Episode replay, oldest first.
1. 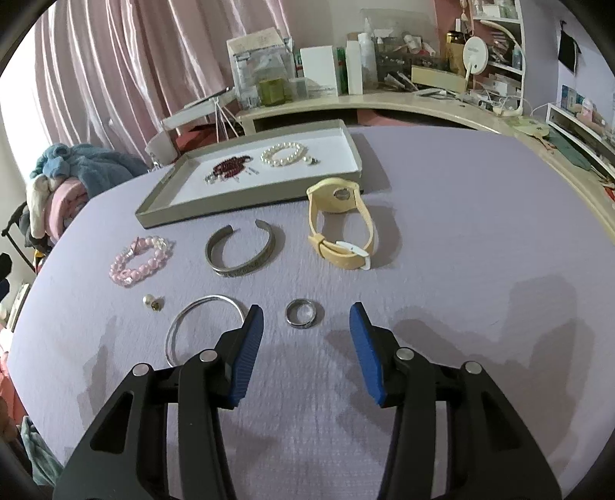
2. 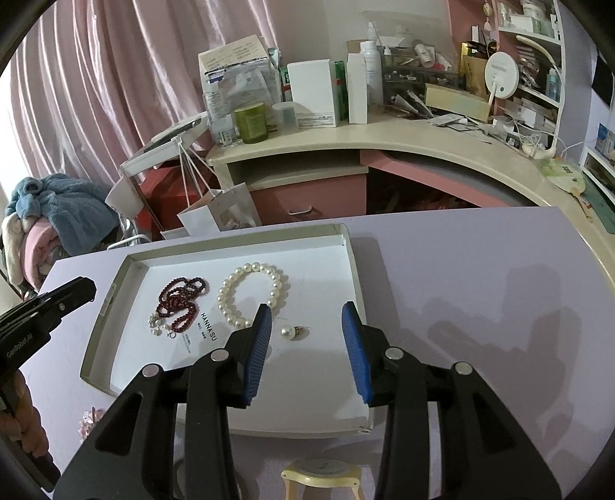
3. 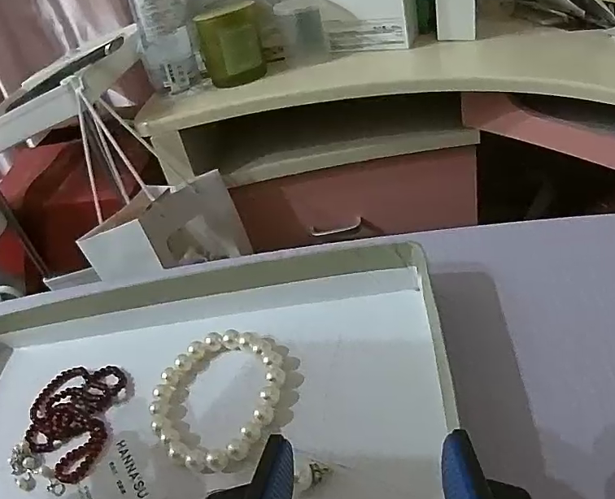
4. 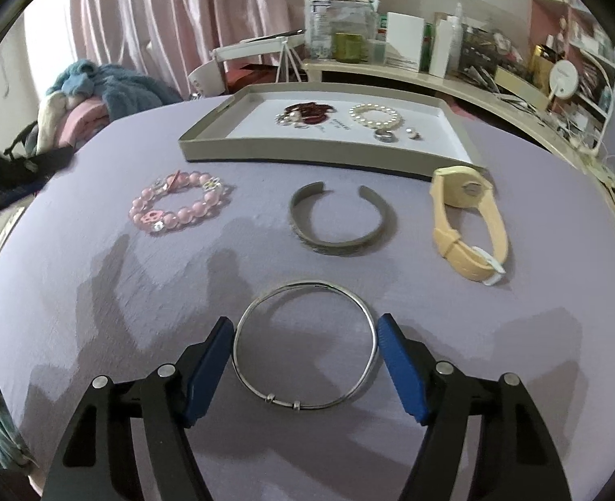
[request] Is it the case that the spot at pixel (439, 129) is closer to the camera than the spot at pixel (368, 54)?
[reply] Yes
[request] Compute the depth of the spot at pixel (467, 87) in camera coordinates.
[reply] About 51.6cm
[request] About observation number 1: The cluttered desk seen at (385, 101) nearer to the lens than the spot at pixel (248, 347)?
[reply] No
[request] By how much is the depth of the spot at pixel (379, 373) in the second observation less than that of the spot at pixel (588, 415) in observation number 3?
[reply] 9.9cm
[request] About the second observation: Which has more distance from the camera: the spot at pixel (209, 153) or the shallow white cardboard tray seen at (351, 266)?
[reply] The spot at pixel (209, 153)
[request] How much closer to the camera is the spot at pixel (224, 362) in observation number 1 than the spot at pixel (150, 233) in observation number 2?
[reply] 58.7cm
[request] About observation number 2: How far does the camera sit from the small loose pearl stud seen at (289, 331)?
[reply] About 18.8cm
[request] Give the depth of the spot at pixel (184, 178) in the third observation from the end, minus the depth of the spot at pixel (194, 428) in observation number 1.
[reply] 47.0cm
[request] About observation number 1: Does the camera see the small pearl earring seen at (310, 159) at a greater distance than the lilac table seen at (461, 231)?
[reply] Yes
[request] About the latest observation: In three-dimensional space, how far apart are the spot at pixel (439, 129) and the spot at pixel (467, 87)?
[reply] About 51.7cm
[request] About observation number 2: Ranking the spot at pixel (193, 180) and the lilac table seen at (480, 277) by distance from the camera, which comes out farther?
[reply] The spot at pixel (193, 180)
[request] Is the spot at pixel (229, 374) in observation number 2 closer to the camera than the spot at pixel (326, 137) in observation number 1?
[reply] Yes
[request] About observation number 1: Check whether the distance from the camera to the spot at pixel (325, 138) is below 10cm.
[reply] No
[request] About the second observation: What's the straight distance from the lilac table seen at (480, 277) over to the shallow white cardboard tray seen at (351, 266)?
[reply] About 14.0cm
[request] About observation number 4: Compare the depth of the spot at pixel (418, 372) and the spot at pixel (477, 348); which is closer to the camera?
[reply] The spot at pixel (418, 372)
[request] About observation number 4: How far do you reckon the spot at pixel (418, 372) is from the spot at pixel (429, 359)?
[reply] About 0.9cm
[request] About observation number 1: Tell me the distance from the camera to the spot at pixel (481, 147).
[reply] About 29.9cm
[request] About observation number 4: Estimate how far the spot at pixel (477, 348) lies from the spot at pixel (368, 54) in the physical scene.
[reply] About 77.8cm
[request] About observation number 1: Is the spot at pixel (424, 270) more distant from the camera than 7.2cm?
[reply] Yes
